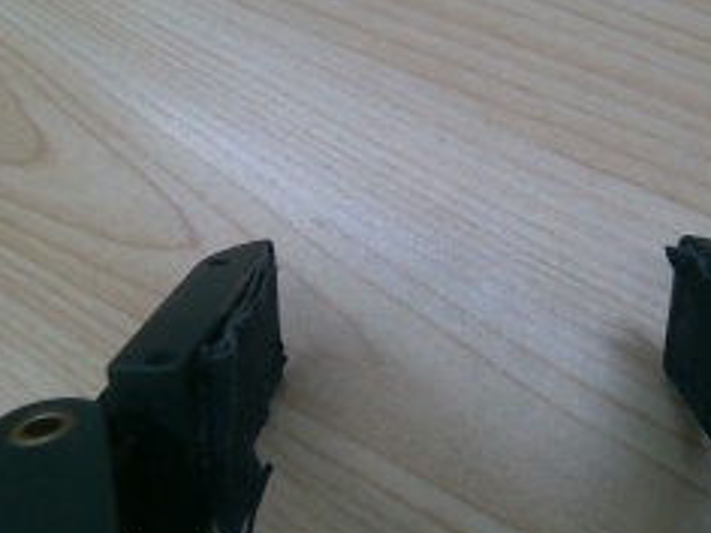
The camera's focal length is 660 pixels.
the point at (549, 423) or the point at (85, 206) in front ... the point at (549, 423)
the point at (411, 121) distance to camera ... 134 mm
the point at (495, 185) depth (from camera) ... 125 mm
